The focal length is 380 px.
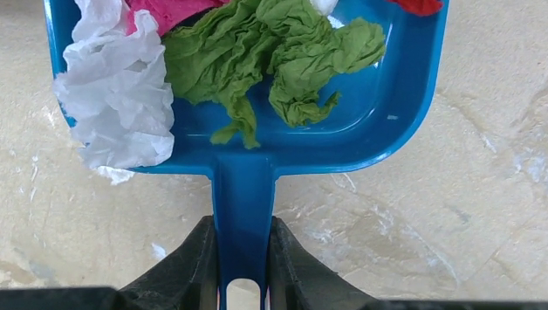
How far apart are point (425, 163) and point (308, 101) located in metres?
0.090

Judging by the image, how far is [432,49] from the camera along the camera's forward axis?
0.117 m

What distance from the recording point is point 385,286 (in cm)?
20.1

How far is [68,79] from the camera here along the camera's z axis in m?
0.097

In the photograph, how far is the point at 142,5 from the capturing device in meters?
0.114

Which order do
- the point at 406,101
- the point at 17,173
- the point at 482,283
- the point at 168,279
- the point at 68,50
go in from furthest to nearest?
the point at 482,283, the point at 17,173, the point at 406,101, the point at 68,50, the point at 168,279

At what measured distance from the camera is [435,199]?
0.627 ft

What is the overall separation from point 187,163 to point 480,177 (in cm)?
14.7

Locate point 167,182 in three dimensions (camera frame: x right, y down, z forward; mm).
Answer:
(-51, 13, 175)

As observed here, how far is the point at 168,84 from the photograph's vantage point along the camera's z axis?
0.119m

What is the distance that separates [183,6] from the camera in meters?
0.115

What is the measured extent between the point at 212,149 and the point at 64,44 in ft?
0.180

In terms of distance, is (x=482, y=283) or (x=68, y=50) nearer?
(x=68, y=50)

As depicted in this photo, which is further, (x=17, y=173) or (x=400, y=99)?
(x=17, y=173)

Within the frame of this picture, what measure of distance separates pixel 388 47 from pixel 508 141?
0.311 ft

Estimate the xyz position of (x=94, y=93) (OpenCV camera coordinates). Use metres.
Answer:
(-0.049, -0.017, 0.100)

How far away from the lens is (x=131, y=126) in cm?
10.6

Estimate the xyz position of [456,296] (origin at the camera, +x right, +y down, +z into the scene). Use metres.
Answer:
(0.099, 0.077, 0.207)

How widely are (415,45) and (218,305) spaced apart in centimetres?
10.6

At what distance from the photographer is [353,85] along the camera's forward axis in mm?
136

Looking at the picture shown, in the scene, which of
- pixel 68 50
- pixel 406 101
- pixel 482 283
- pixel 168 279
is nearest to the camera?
pixel 168 279

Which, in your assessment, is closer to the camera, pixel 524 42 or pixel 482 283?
pixel 524 42
